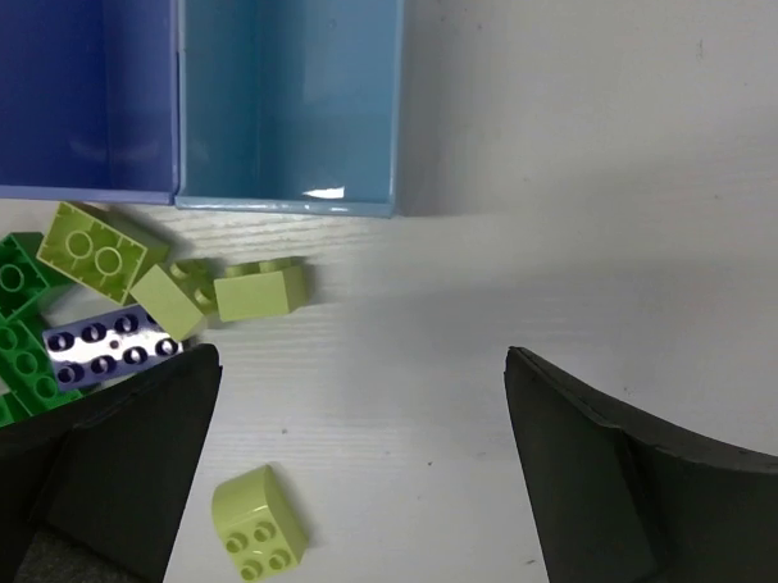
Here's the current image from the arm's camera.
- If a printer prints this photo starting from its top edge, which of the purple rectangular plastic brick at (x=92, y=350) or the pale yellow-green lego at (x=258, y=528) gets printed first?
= the purple rectangular plastic brick
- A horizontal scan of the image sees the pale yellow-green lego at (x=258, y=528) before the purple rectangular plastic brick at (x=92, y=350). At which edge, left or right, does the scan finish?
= left
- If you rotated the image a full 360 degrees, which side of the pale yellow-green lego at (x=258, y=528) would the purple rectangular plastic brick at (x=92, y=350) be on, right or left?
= left
